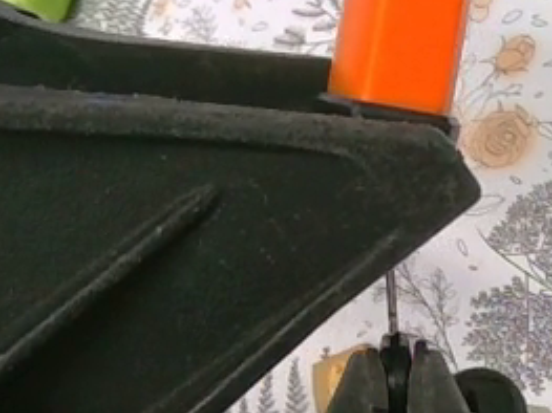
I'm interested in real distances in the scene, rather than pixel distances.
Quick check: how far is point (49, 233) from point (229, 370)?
Best guess: 30mm.
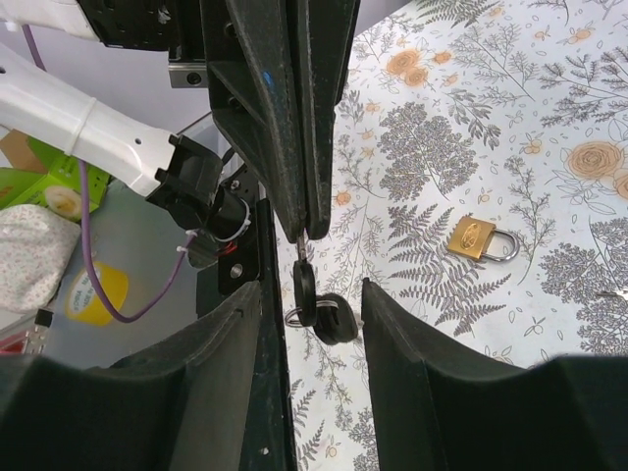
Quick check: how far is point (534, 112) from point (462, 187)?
Best guess: 104mm.
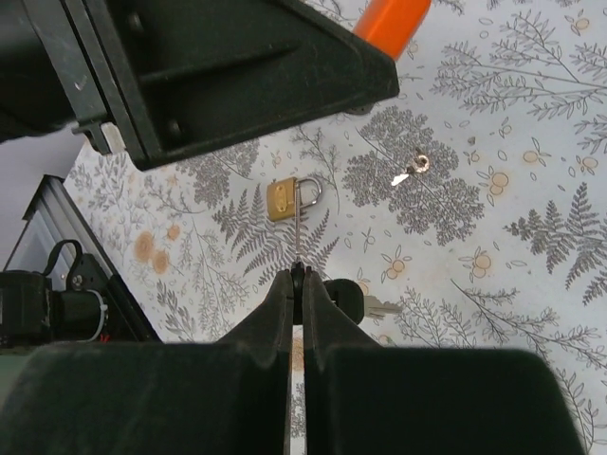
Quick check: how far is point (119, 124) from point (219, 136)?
Best guess: 28mm.
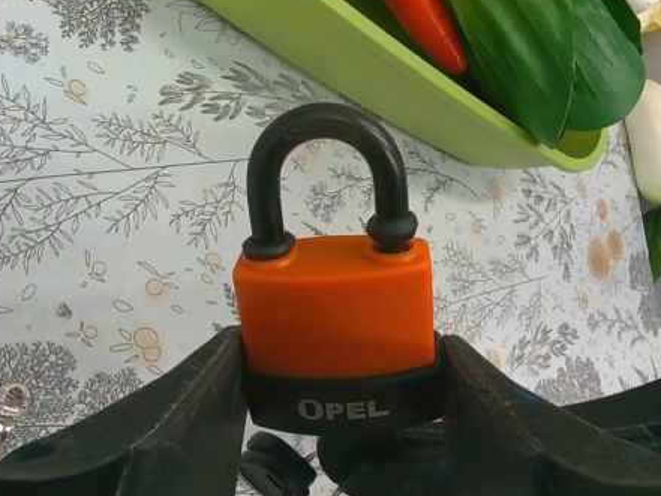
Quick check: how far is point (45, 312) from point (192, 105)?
Best guess: 126mm.
